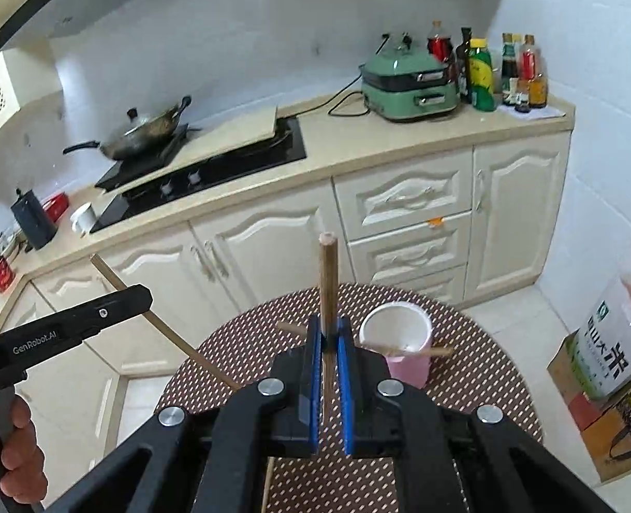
does the surface at (78, 391) sit closer to the lens than the surface at (149, 18) does
Reply YES or NO.
NO

Now find how far the pink-and-white cup at (398, 339) is from the surface at (76, 159). Measure in cm. Leave out the unit.
159.8

Which one is more distant from the lens: the pink-and-white cup at (398, 339) or the surface at (99, 349)?
surface at (99, 349)

What is the distance between the camera and the surface at (444, 295) (cm)? Leave out the unit.
113.8

What is the depth value of the surface at (493, 187) (cm)? Leave out the unit.
84.3

How far into the scene is the surface at (76, 159), counting from the camera (cm)? Leave out the unit.
118.0

From the viewpoint of this shot, is the surface at (447, 115) under 60 cm away? Reply YES or NO.
NO

For the log: distance between the surface at (99, 349) and the surface at (78, 391) (cm)? Leave out the unit.
22.9

